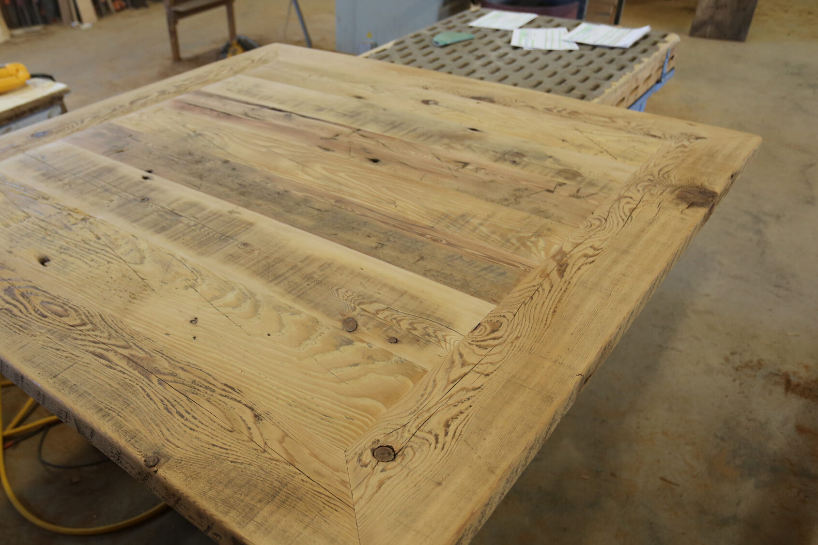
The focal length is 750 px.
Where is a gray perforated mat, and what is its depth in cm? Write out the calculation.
Location: (527, 64)
Edges: (370, 54), (660, 66)
Size in pixels = √((660 - 370)² + (66 - 54)²) = 290 px
Actual size ≈ 87.5 cm
Distance = focal length · actual size / size in pixels = 750 · 87.5 / 290 = 226.3 cm
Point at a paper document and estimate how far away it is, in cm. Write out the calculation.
Location: (606, 35)
Edges: (567, 35), (647, 33)
Size in pixels = √((647 - 567)² + (35 - 33)²) = 80 px
Actual size ≈ 25.8 cm
Distance = focal length · actual size / size in pixels = 750 · 25.8 / 80 = 241.9 cm
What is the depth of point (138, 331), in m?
1.115
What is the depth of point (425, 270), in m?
1.197
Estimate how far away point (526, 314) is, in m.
1.113
